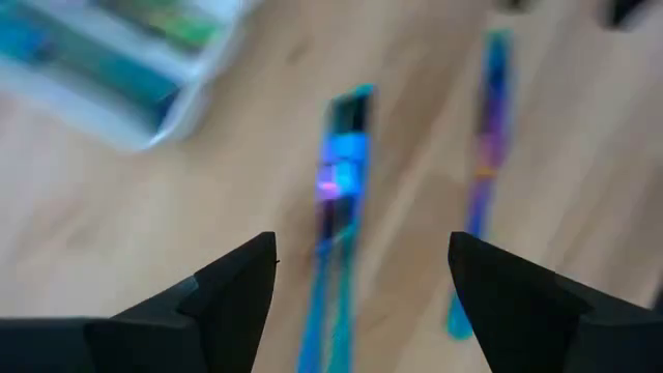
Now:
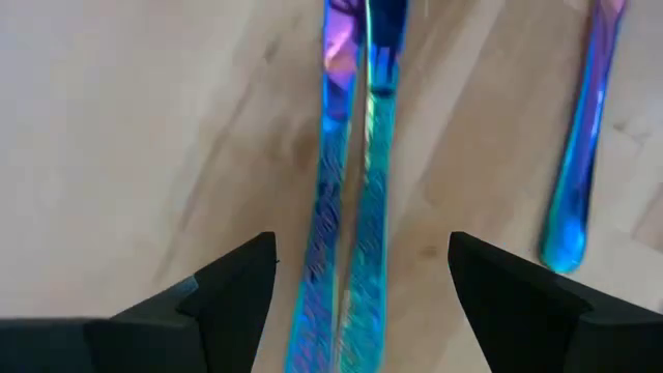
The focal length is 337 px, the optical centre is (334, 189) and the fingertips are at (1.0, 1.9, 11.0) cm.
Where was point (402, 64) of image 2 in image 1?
[361, 213]
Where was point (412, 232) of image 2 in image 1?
[370, 309]
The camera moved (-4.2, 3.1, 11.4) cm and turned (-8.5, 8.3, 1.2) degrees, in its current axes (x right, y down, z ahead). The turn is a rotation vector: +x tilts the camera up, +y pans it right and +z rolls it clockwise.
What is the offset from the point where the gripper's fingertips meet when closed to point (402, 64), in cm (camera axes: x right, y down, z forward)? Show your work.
Same point in image 1: (361, 213)
Lens distortion: small
Corrected for the turn = (361, 213) rotated by (8.5, -8.3, -1.2) degrees = (312, 163)
Parallax in y = 163 − 64 = 99 px
Pixels from centre = 163 − 189 = -26 px
Depth = (focal length × move down − pixels from centre × move ahead) ÷ parallax = (337 × 3.1 − (-26) × 11.4) ÷ 99 = (1044.7 − (-296.4)) ÷ 99 = 1341.1 ÷ 99 = 13.5 cm
Right of the camera = (x − centre x) × depth ÷ focal length = (402 − 334) × 13.5 ÷ 337 = 2.7 cm
Down from the camera = (y − centre y) × depth ÷ focal length = (64 − 189) × 13.5 ÷ 337 = -5.0 cm
Offset = (right, down, depth) − fingertips = (2.7, -5.0, 13.5) − (1.0, 1.9, 11.0) = (1.7, -6.9, 2.5) cm
Between the fingers? no
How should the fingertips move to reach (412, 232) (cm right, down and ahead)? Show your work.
Same point in image 1: (370, 309)
Lens distortion: small
Corrected for the turn = (370, 309) rotated by (8.5, -8.3, -1.2) degrees = (322, 254)
Parallax in x = 322 − 412 = -90 px
Pixels from centre = 322 − 334 = -12 px
Depth = (focal length × move right − pixels from centre × move ahead) ÷ parallax = (337 × (-4.2) − (-12) × 11.4) ÷ (-90) = (-1415.4 − (-136.8)) ÷ (-90) = -1278.6 ÷ (-90) = 14.2 cm
Right of the camera = (x − centre x) × depth ÷ focal length = (412 − 334) × 14.2 ÷ 337 = 3.3 cm
Down from the camera = (y − centre y) × depth ÷ focal length = (232 − 189) × 14.2 ÷ 337 = 1.8 cm
Offset = (right, down, depth) − fingertips = (3.3, 1.8, 14.2) − (1.0, 1.9, 11.0) = (2.3, -0.1, 3.2) cm
Between the fingers? no
